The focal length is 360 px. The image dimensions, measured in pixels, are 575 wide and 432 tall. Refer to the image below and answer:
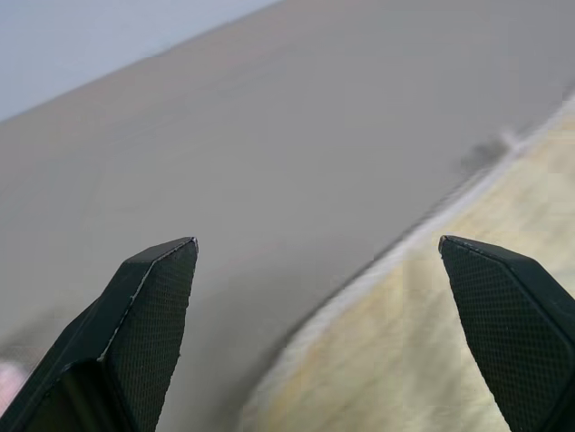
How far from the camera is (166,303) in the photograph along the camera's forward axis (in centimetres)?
8.0

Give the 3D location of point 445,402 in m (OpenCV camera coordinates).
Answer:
(0.060, 0.071, 0.135)

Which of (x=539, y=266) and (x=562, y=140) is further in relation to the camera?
(x=562, y=140)

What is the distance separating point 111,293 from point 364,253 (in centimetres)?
15.1

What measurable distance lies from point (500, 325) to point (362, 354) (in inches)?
3.63

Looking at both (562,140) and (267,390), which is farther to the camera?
(562,140)

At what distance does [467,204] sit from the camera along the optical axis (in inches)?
8.07

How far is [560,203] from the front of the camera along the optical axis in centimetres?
19.1

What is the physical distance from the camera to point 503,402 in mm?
75

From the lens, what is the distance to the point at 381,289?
0.179 metres

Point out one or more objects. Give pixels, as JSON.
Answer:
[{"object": "towel", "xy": [449, 344]}]

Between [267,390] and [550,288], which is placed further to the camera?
[267,390]

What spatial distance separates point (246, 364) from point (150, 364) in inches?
3.99

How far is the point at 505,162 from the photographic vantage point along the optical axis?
0.223 metres

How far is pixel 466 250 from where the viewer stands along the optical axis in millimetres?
91

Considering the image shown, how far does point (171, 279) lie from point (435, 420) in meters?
0.113

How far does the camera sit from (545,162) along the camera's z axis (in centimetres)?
21.4

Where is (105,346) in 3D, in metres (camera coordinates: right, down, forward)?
(-0.030, 0.021, 0.057)
